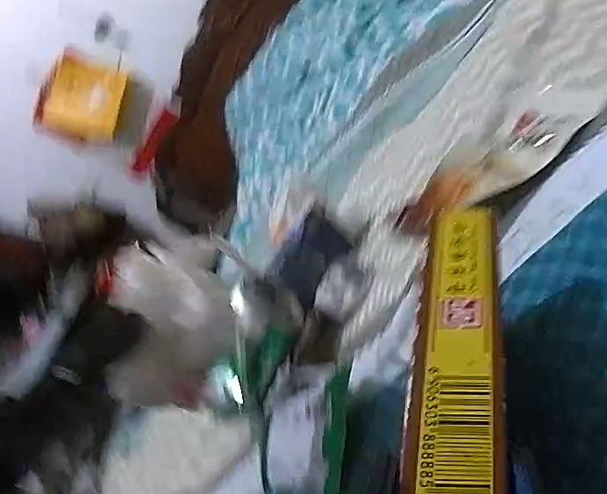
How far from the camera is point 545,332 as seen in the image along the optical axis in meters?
0.18

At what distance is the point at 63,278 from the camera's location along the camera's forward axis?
86.64 inches

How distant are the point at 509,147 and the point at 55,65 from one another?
253.4 cm

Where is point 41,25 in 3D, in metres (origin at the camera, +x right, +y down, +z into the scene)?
(-1.305, -1.080, 2.223)

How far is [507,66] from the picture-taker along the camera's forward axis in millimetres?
364

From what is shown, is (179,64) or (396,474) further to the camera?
(179,64)

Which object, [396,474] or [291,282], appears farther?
[291,282]

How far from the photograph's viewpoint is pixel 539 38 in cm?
34.4

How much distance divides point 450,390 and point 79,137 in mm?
2611

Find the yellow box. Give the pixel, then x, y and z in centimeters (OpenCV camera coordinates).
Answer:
(457, 409), at (3.4, 3.7, 11.5)

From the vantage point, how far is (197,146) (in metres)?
2.42

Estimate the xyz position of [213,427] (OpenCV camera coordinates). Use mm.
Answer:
(-96, 175, 520)

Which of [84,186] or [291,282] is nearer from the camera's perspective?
[291,282]

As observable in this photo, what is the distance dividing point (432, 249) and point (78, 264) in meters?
2.33

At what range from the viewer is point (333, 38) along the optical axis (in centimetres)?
175.3

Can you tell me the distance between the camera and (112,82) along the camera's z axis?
2301 millimetres

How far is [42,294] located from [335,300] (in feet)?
6.68

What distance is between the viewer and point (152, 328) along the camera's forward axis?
0.23 metres
